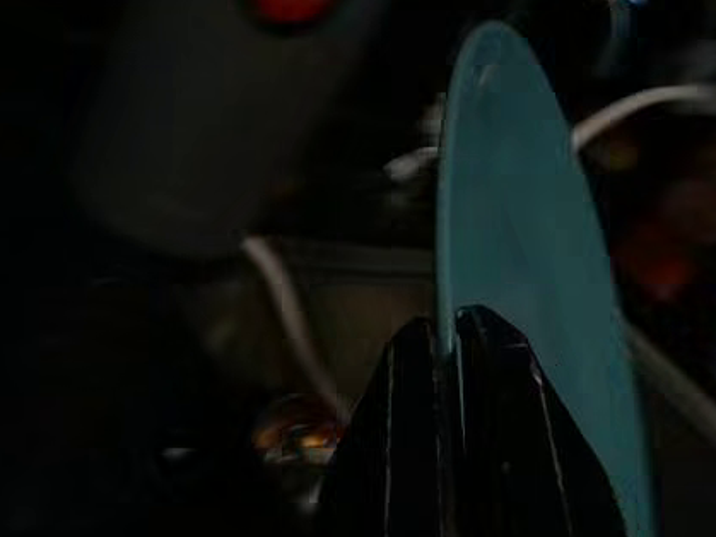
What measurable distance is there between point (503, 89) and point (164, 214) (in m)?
0.236

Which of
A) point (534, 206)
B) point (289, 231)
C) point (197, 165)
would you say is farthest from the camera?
point (289, 231)

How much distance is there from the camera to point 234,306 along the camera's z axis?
45.0cm

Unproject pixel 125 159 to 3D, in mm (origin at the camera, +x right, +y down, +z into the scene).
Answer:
(-123, -58, 371)

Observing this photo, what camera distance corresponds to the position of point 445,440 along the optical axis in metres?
0.082

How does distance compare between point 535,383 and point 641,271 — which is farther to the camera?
point 641,271

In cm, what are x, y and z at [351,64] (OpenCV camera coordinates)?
(-0.4, -11.1, 37.2)

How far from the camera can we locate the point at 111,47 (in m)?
0.364

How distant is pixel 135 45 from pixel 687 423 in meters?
0.633

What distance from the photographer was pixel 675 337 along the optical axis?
836mm

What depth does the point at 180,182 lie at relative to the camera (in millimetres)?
368

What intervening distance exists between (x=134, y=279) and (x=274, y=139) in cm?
10.4

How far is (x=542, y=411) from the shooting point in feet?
0.269

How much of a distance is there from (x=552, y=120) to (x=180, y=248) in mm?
240

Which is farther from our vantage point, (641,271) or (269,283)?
(641,271)

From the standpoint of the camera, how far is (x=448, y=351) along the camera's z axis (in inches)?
3.85

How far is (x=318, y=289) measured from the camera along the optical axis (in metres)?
0.516

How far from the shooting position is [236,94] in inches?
13.76

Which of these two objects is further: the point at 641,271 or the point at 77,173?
the point at 641,271

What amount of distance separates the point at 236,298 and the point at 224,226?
0.072 meters

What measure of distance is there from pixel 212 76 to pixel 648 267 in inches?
26.08

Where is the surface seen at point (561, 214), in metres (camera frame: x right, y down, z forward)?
(0.069, -0.018, 0.231)

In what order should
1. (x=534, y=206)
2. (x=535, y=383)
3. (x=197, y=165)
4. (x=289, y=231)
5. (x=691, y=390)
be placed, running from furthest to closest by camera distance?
(x=691, y=390)
(x=289, y=231)
(x=197, y=165)
(x=534, y=206)
(x=535, y=383)
